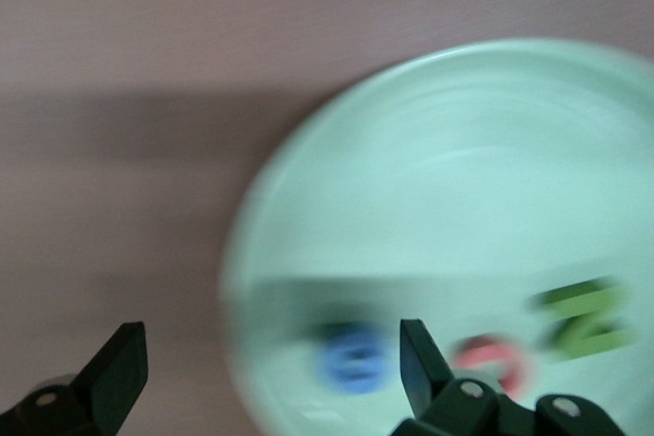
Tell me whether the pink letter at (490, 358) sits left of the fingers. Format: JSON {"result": false}
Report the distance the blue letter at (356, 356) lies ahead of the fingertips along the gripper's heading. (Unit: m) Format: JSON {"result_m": 0.017}
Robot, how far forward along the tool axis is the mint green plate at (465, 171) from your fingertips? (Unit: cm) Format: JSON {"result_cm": 1.3}
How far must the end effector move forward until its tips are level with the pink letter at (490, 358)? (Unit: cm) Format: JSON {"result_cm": 1.4}
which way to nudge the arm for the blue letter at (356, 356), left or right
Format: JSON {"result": "right"}
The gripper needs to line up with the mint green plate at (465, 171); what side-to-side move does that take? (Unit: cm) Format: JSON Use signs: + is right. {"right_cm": 7.6}
